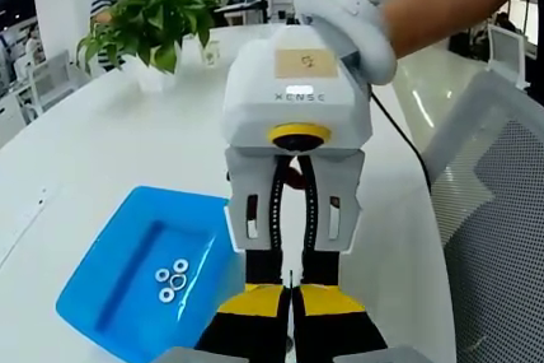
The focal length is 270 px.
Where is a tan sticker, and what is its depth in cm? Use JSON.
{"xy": [308, 63], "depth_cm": 10.3}
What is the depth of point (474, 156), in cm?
29.3
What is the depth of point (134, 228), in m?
0.25
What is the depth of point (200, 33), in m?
0.60
